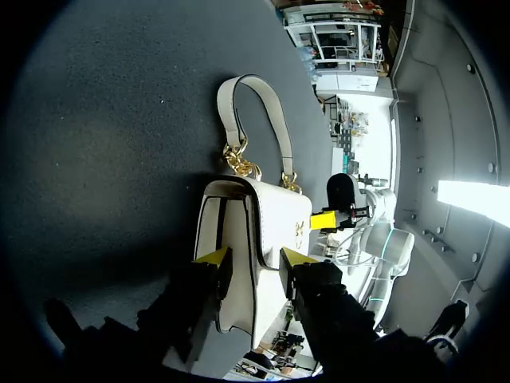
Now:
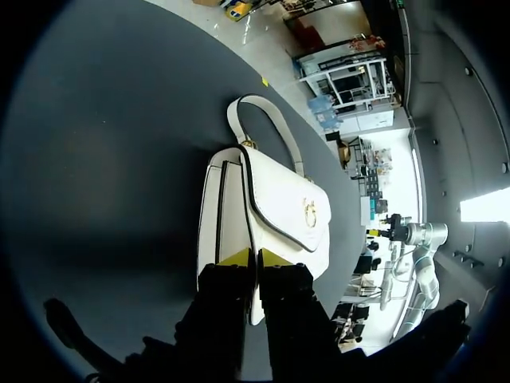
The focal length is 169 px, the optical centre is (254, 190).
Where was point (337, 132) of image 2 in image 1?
[314, 86]
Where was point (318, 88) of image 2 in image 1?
[300, 40]
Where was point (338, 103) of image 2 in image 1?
[319, 57]
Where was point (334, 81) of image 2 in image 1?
[318, 35]
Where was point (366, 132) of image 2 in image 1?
[345, 92]
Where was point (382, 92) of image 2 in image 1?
[369, 56]
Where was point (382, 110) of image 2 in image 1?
[365, 74]
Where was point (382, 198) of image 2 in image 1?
[354, 159]
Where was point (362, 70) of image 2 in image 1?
[351, 31]
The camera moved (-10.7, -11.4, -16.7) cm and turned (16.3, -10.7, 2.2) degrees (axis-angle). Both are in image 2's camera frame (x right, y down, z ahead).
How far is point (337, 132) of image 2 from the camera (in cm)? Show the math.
In image 1: (314, 86)
Lens distortion: too large to triangulate
Depth: about 374.2 cm
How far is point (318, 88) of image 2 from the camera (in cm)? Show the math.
In image 1: (300, 40)
Lens distortion: too large to triangulate
Depth: about 322.6 cm
